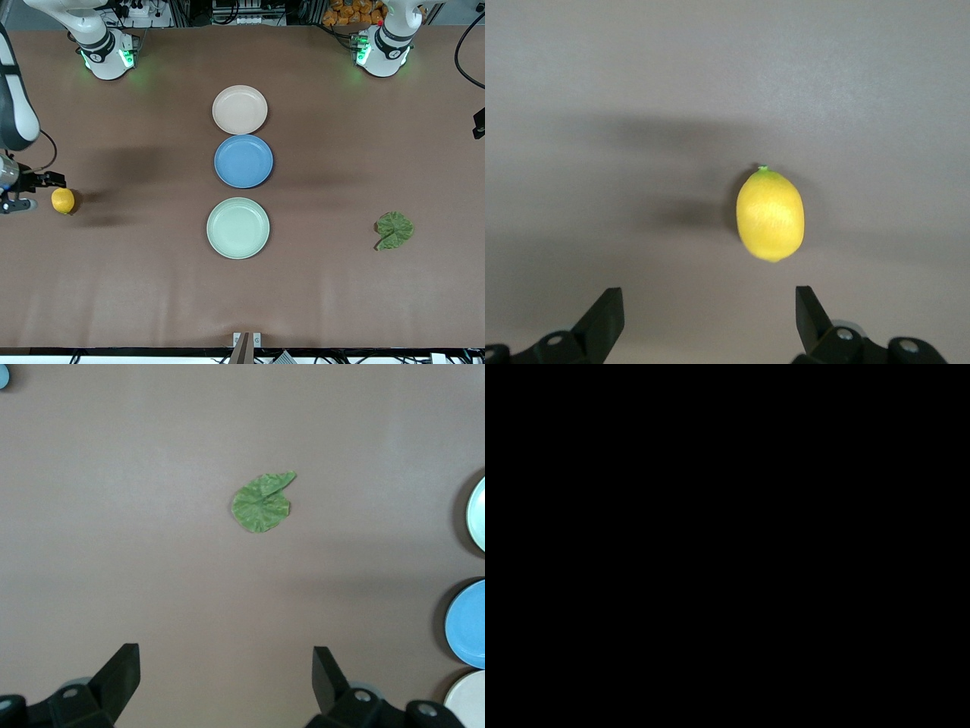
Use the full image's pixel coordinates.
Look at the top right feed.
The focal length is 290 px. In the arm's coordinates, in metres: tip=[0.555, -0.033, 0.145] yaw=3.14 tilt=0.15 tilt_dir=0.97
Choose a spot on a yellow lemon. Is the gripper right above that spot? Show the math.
Yellow lemon: pixel (770, 215)
Where the gripper would land: (728, 211)
Offset right in the picture ≈ 0.038 m
Offset up in the picture ≈ 0.016 m
Picture right, in the arm's axes = (cos(yaw), sin(yaw)) = (cos(3.14), sin(3.14)) = (-1.000, 0.002)
Picture up, in the arm's axes = (-sin(yaw), cos(yaw)) = (-0.002, -1.000)
Move = offset right * picture right + offset up * picture up = 0.038 * (-1.000, 0.002) + 0.016 * (-0.002, -1.000) = (-0.038, -0.016) m
Target = tip + move = (0.555, -0.033) + (-0.038, -0.016) = (0.517, -0.049) m
Length of the move = sqrt((-0.038)^2 + (-0.016)^2) = 0.041 m
Lined up (within 0.02 m)? 0.041 >= 0.02, so no
